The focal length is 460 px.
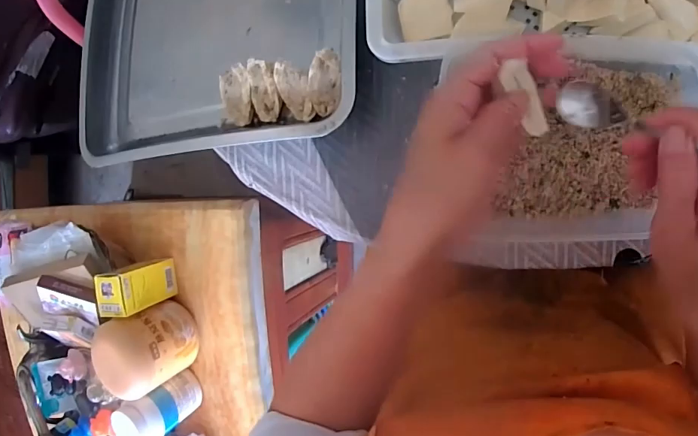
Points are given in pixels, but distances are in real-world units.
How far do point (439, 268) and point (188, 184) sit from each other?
123.6 cm

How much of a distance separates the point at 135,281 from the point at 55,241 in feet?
0.491

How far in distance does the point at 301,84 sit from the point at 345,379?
0.247 meters

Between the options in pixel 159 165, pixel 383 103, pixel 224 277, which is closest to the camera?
pixel 383 103

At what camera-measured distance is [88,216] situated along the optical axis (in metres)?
0.717

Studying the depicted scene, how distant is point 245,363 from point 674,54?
0.645 meters

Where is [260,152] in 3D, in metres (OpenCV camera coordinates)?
(-0.088, -0.064, 0.446)

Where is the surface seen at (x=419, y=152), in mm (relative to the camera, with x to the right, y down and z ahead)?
(36, -35, 243)

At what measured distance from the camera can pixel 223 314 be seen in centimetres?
64.7

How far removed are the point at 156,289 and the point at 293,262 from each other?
0.936 ft

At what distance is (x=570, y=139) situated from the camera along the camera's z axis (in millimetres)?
336

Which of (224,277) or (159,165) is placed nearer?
(224,277)

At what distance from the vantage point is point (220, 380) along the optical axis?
26.18 inches

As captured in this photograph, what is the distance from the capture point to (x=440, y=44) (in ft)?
1.114

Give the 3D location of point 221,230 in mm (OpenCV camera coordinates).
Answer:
(-179, 14, 628)

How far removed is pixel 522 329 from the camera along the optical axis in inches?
14.19

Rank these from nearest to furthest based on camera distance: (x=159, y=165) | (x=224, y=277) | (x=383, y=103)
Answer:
(x=383, y=103) < (x=224, y=277) < (x=159, y=165)

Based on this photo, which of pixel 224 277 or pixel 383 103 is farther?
pixel 224 277

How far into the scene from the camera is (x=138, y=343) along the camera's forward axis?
1.748 feet

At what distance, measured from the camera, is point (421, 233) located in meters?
0.250

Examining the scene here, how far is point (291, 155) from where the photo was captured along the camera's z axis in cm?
43.7

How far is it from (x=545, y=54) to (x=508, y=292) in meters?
0.228
